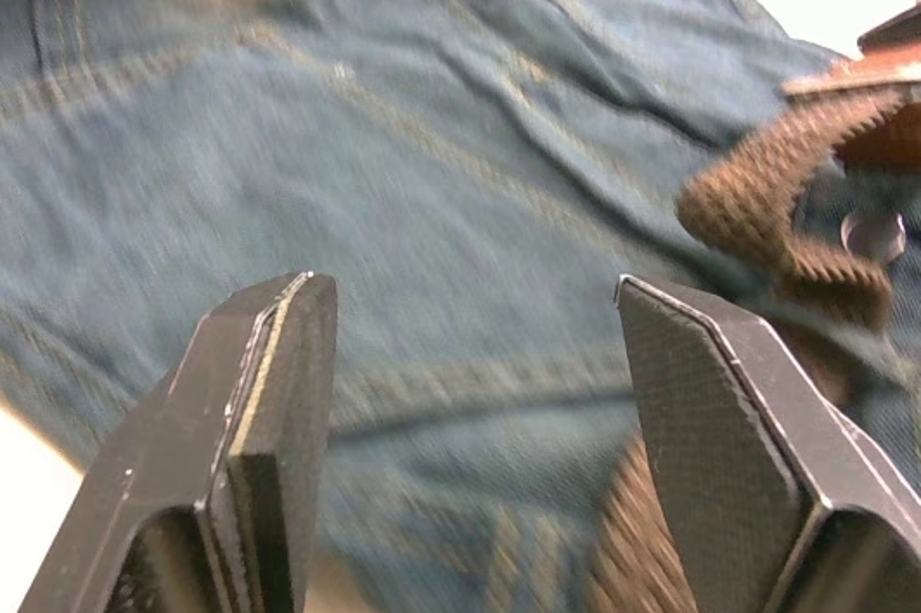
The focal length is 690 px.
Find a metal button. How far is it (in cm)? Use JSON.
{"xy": [873, 234], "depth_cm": 20.5}
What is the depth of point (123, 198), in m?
0.176
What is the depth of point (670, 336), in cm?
8.7
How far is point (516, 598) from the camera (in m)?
0.119
